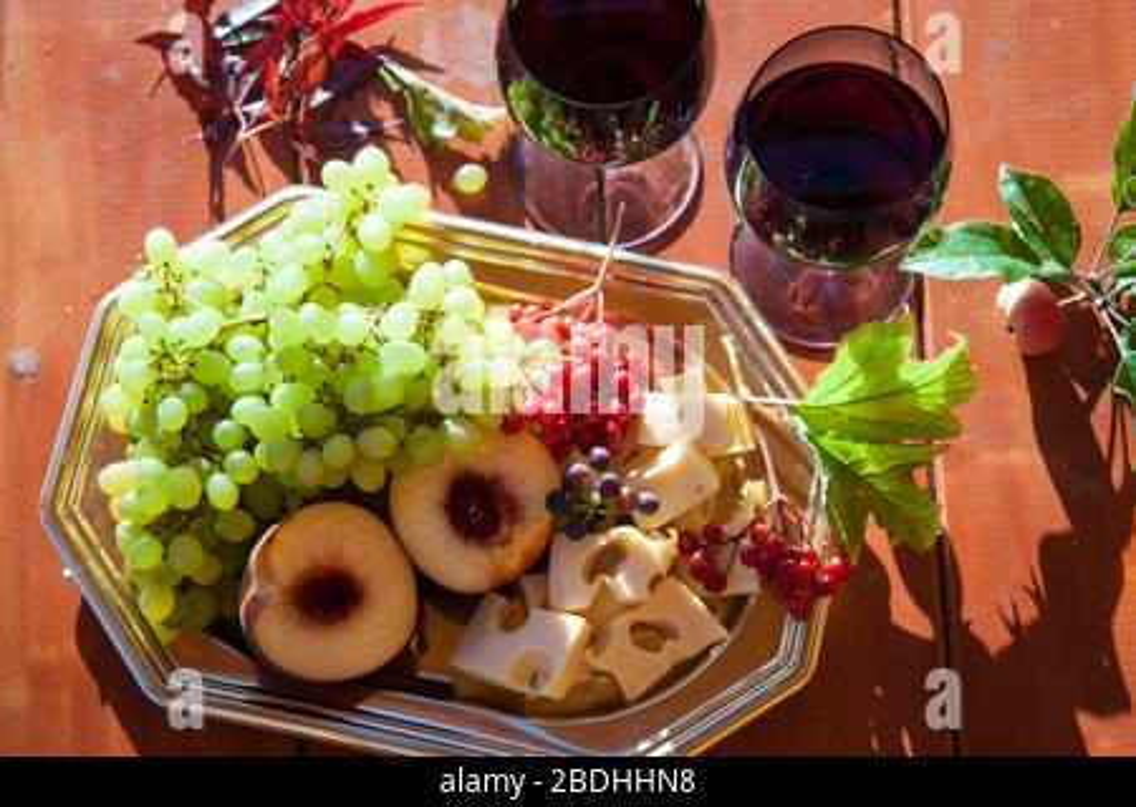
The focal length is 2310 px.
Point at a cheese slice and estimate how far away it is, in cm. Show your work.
Position in the image: (523, 649)
Opposite edges: (463, 641), (584, 656)
Size in pixels = sqrt((584 - 463)^2 + (656 - 641)^2) = 122 px
True size: about 5.3 cm
Depth = focal length * true size / size in pixels = 2310 * 5.3 / 122 = 100.4 cm
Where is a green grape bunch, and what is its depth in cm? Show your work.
Position in the image: (286, 384)
Opposite edges: (119, 545), (427, 208)
Size in pixels = sqrt((427 - 119)^2 + (545 - 208)^2) = 457 px
True size: about 19.6 cm
Depth = focal length * true size / size in pixels = 2310 * 19.6 / 457 = 99.1 cm
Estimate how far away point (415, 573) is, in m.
1.021
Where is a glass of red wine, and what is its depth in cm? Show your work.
Position in the image: (834, 180)
Opposite edges: (804, 346), (864, 29)
Size in pixels = sqrt((864 - 804)^2 + (346 - 29)^2) = 323 px
True size: about 13.9 cm
Depth = focal length * true size / size in pixels = 2310 * 13.9 / 323 = 99.4 cm
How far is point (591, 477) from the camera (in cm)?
100.2
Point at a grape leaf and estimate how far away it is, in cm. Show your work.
Position in the image: (884, 429)
Opposite edges: (854, 553), (899, 319)
Size in pixels = sqrt((899 - 854)^2 + (553 - 319)^2) = 238 px
True size: about 10.2 cm
Depth = focal length * true size / size in pixels = 2310 * 10.2 / 238 = 99.0 cm
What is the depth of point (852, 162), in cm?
98.5
